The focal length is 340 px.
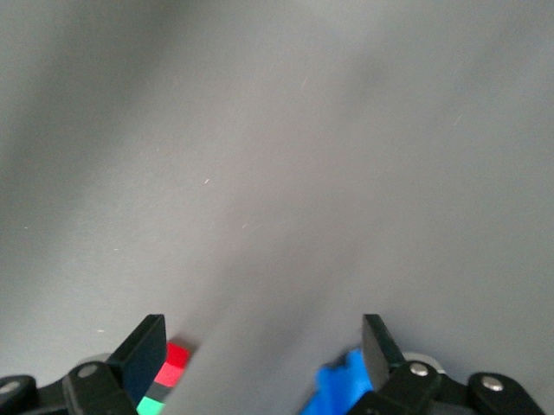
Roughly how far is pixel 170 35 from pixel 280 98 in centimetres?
12.9

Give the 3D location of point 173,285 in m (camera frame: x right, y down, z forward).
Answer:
(-0.137, 0.100, 0.432)

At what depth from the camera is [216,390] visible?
1.602 feet

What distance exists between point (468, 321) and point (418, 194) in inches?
8.10

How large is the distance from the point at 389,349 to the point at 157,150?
333 millimetres

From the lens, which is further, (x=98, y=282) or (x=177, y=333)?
(x=177, y=333)

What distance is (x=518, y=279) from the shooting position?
0.441 meters

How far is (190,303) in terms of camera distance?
17.38 inches

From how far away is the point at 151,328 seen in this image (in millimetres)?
136

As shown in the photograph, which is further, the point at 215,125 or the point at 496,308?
the point at 496,308

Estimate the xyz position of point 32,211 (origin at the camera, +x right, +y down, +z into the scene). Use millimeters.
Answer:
(-293, 3, 393)

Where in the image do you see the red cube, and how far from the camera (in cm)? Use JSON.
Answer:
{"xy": [176, 354], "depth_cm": 45.1}

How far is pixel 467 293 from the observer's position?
1.461 ft

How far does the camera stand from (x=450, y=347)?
0.471 meters

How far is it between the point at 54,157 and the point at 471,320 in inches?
22.30

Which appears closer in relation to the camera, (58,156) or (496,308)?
(58,156)

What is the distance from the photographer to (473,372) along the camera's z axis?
487mm

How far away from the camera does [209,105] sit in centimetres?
36.2
